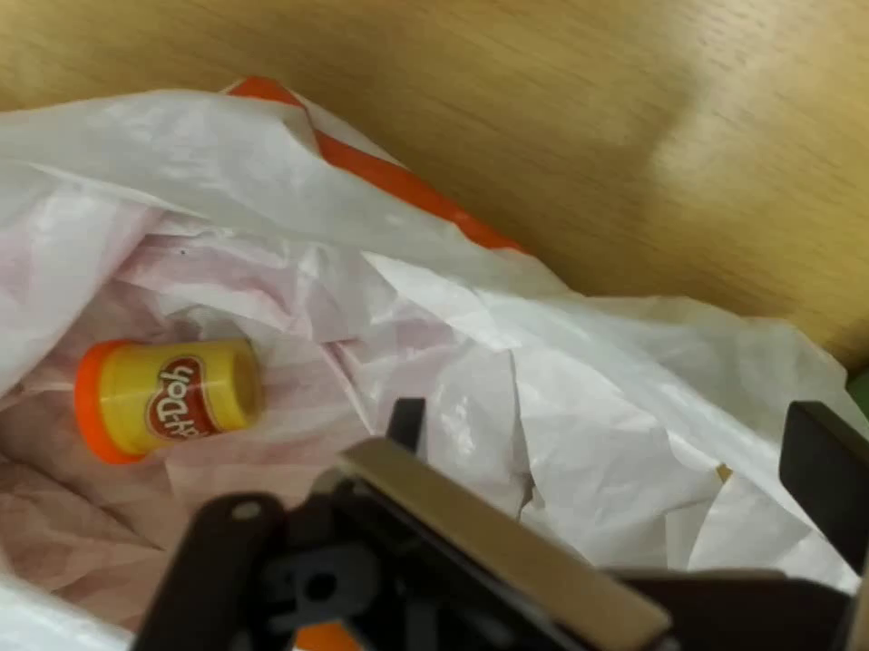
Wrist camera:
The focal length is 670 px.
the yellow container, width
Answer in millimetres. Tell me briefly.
The yellow container: about 40 millimetres.
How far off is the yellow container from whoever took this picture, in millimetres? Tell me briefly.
Around 259 millimetres.
